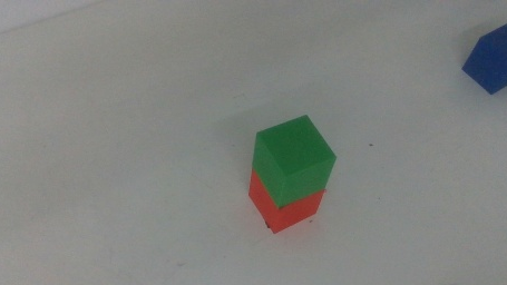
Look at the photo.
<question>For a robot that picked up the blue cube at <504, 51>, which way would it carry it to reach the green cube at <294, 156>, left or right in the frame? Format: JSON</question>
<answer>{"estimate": "left"}</answer>
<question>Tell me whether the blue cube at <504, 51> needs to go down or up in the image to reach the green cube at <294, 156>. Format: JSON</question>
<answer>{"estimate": "down"}</answer>
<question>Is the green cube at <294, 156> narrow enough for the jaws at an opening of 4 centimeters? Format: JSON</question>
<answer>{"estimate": false}</answer>
